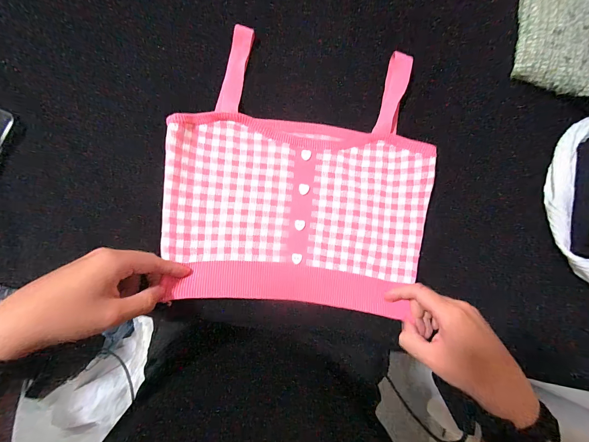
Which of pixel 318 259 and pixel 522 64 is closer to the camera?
pixel 318 259

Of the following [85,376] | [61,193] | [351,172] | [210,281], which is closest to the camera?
[210,281]

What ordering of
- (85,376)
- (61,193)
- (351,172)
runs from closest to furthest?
(351,172), (61,193), (85,376)

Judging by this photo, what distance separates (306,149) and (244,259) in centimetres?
15.8

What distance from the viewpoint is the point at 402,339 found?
30.8 centimetres

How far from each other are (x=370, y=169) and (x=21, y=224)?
453mm

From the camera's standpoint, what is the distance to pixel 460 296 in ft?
1.771

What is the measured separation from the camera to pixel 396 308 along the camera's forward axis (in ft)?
1.089

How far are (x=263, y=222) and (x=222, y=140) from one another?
4.58 inches

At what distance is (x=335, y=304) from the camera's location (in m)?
0.338

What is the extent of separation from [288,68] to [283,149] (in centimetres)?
35.5

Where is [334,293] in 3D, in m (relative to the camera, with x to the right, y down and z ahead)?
(0.050, 0.089, 0.341)

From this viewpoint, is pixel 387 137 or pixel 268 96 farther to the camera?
pixel 268 96

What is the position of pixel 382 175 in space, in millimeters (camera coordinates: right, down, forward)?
(115, -60, 361)

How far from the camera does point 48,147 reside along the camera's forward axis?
0.369 meters

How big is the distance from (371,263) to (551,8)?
0.420 metres

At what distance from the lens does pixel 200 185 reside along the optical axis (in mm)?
336

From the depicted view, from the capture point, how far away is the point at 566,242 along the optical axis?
1.193 feet

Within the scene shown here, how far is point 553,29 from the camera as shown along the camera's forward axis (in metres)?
0.369

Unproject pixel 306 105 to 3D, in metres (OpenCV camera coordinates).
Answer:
(0.029, -0.271, 0.653)

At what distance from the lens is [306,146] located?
14.03 inches

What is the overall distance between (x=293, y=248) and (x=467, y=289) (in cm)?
39.6

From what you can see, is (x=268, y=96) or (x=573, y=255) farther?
(x=268, y=96)
